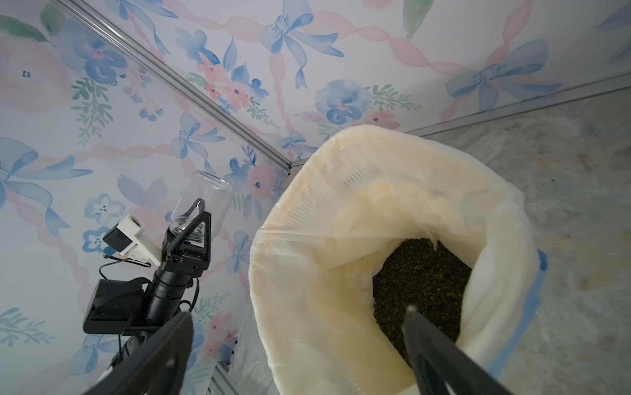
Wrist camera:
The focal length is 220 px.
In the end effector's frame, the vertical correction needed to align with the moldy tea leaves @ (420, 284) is 8 in down.
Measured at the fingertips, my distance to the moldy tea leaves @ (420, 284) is 15 in.
